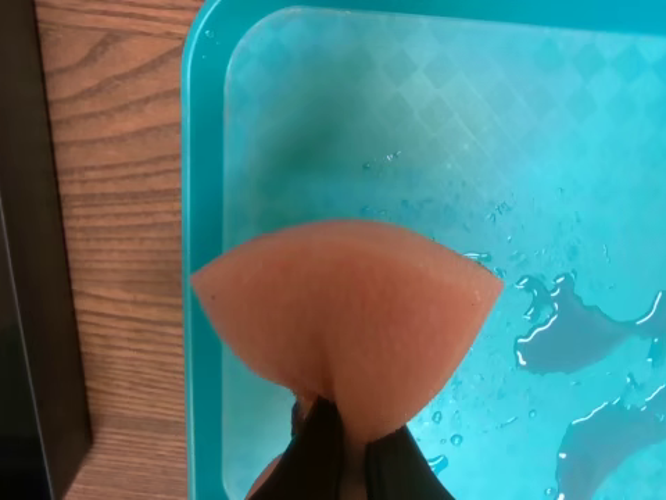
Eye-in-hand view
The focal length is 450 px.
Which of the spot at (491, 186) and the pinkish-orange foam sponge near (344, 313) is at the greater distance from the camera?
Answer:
the spot at (491, 186)
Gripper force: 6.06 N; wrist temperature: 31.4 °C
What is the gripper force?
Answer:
The gripper force is 6.06 N.
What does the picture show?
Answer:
It shows a gripper holding a pinkish-orange sponge over a wet turquoise tray on a wood-grain surface.
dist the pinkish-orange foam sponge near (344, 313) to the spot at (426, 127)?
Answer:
0.140 meters
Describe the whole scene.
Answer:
A black gripper is pinching a pinkish-orange sponge above a turquoise tray. The tray has puddles and droplets of clear liquid on it. It rests on a brown wood-grain surface, with a dark object along the left edge.
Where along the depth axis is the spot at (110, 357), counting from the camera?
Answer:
0.242 meters
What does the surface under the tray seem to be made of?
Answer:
It seems to be made of wood, or something with a wood-grain finish.
